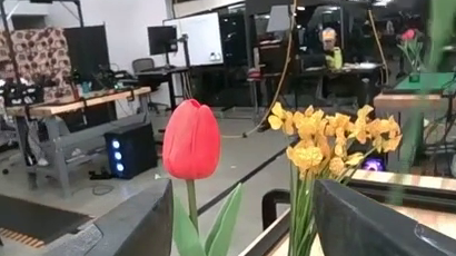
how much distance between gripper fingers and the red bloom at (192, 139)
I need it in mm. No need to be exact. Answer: 100 mm, roughly.
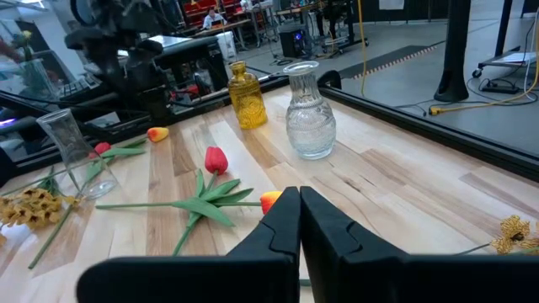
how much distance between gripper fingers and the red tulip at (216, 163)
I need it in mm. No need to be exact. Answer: 313 mm, roughly.
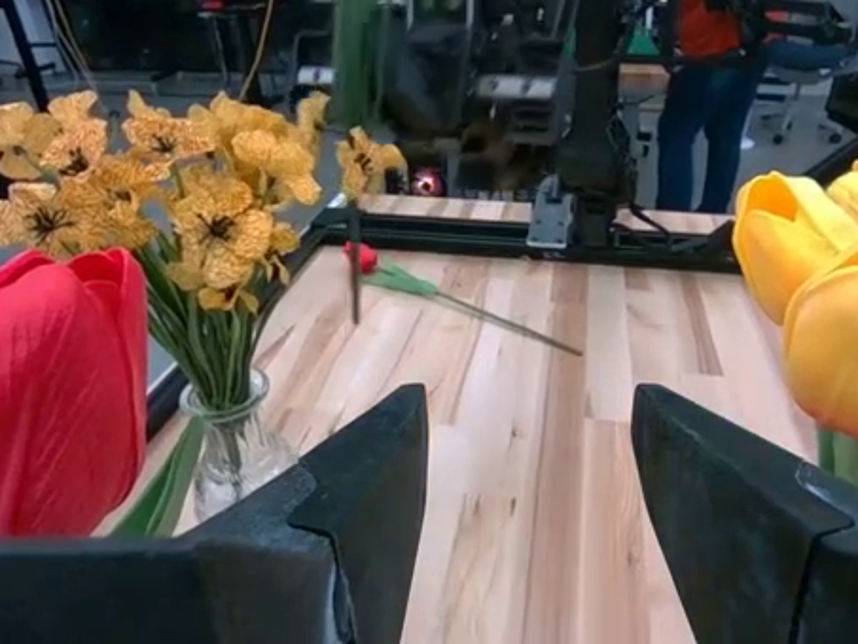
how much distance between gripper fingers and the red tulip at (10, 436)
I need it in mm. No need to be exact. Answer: 77 mm, roughly.
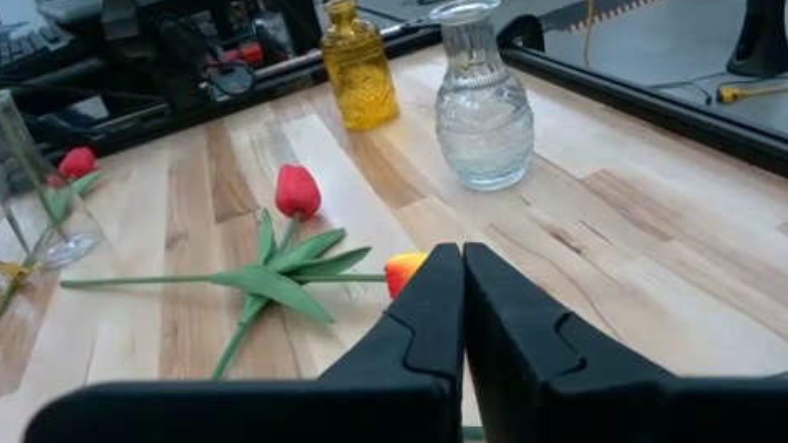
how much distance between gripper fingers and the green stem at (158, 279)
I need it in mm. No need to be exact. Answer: 350 mm, roughly.
